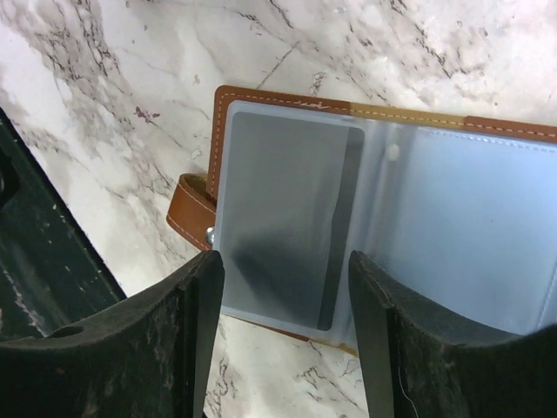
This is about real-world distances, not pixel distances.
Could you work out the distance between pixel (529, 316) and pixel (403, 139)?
Around 3.0 in.

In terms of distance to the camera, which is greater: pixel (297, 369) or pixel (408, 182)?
Pixel (297, 369).

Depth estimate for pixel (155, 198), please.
Around 7.6 in.

